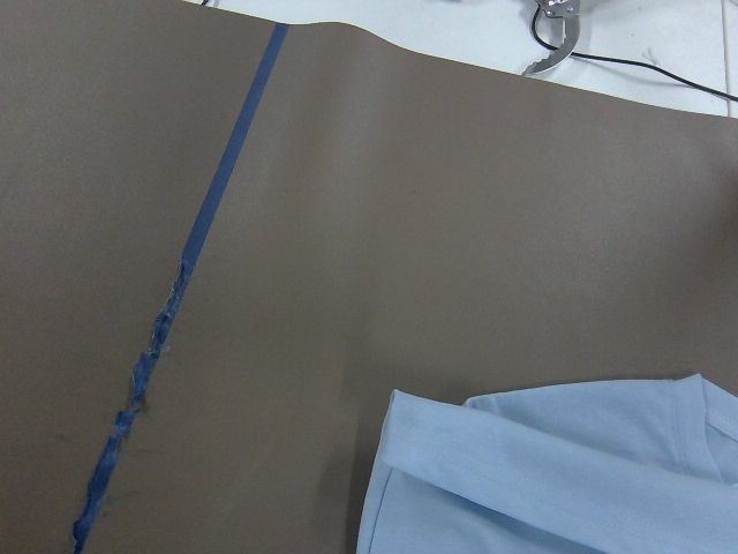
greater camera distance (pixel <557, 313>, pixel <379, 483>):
pixel <557, 313>
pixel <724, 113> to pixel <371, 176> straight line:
402 mm
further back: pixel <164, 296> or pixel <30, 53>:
pixel <30, 53>
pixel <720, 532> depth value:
275 mm
